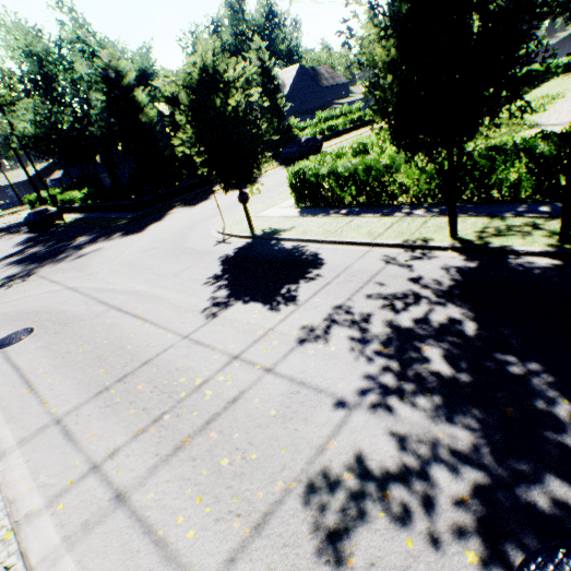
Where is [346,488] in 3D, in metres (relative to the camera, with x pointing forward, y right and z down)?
(3.86, 0.70, 2.29)

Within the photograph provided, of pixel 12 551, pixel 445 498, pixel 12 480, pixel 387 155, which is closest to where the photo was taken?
pixel 445 498

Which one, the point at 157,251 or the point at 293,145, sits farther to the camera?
the point at 293,145

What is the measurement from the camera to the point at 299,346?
6519mm

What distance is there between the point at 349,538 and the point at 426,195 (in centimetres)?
1052

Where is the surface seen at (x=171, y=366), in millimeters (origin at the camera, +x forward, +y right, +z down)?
(7047, -2224, 1610)

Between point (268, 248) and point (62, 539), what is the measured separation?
9219 millimetres

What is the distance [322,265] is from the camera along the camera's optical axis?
31.5 feet

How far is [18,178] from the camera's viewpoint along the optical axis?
3017 inches

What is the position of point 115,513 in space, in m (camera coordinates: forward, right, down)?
(4.41, -2.09, 2.83)

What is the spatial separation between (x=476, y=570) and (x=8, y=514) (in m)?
5.72

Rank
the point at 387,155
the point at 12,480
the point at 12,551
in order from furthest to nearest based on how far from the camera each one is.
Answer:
the point at 387,155, the point at 12,480, the point at 12,551

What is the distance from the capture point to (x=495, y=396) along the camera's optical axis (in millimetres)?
4380

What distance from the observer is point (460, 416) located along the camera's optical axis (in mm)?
4263

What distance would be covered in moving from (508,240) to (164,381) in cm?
809

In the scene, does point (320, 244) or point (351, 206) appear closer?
point (320, 244)

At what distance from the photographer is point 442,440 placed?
4041 mm

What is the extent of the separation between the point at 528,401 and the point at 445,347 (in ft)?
4.66

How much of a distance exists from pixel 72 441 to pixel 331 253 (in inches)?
291

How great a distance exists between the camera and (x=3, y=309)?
13377 millimetres

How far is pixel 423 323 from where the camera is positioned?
6.15m

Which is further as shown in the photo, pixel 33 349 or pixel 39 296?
pixel 39 296

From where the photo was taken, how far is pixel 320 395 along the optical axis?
5.25 metres
